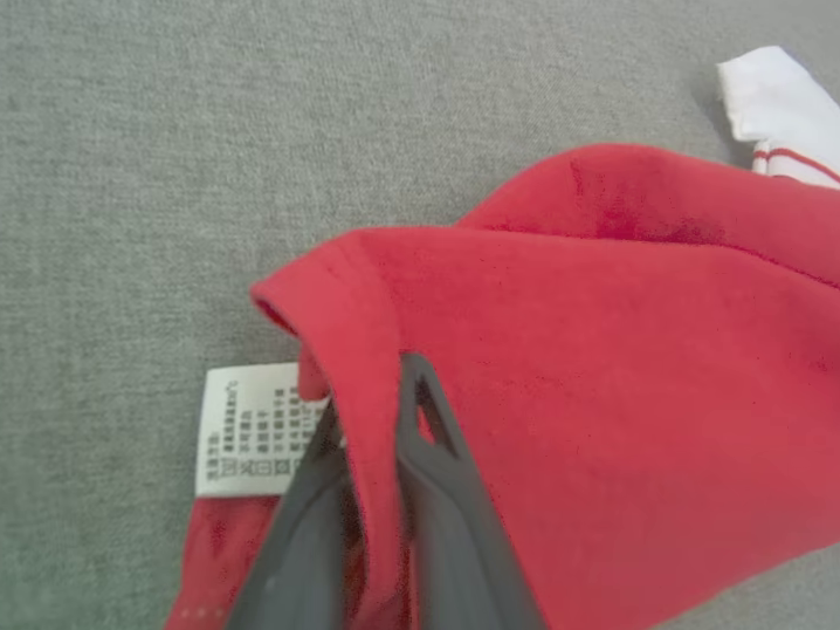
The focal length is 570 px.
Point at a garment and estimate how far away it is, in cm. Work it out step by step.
Position in the image: (732, 377)
Edges: (592, 146), (755, 573)
Apparent size = √((755 − 592)² + (573 − 146)²) = 457 px
Real size ≈ 12.5 cm
Depth = focal length × real size ÷ apparent size = 570 × 12.5 ÷ 457 = 15.6 cm
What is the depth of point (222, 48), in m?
0.145
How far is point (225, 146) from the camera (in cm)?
13.6
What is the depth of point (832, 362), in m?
0.172
